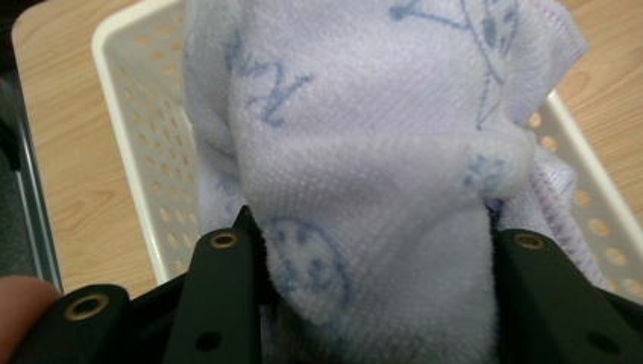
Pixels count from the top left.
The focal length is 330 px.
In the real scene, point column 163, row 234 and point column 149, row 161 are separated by 45 mm, point to point.
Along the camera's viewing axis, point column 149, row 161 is 183 mm out.
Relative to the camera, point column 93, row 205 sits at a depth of 251 mm.
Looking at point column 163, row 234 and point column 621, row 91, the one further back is point column 621, row 91.
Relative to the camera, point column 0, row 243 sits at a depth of 885 mm.
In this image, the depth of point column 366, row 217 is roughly 61 mm.
